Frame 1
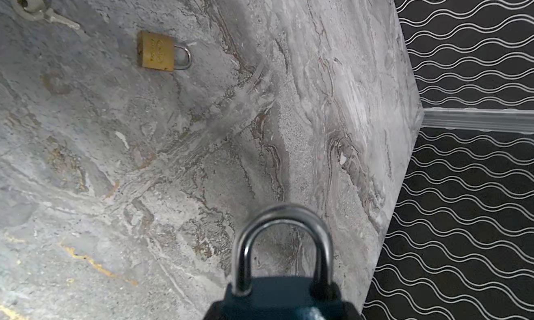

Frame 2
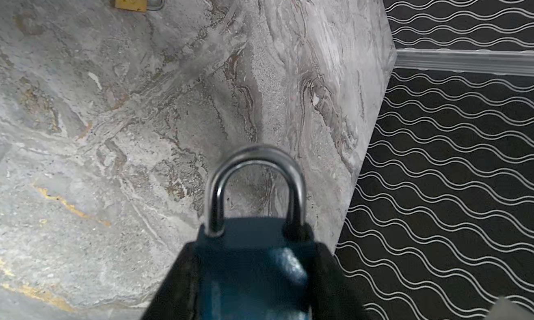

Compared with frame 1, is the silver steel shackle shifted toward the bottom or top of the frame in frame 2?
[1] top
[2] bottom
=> 1
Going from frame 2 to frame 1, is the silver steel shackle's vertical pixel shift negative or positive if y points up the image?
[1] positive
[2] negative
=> 2
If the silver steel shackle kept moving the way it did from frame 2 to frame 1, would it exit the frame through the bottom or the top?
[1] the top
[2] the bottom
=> 2
